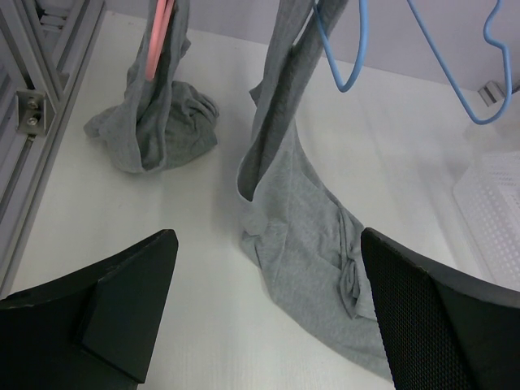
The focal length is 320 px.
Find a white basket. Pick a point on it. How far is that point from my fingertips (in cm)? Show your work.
Where the fingertips would meet: at (266, 236), depth ≈ 14.9 cm
White basket: at (486, 192), depth ≈ 54.2 cm
Ahead = object depth − fingertip depth = 54.2 − 14.9 = 39.3 cm
Right of the fingertips ≈ 38.2 cm
Down from the fingertips ≈ -2.3 cm
Distance = √(ahead² + right² + down²) = √(39.3² + 38.2² + (-2.3)²) = 54.9 cm
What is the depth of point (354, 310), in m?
0.43
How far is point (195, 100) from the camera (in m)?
0.47
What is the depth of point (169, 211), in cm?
45.3
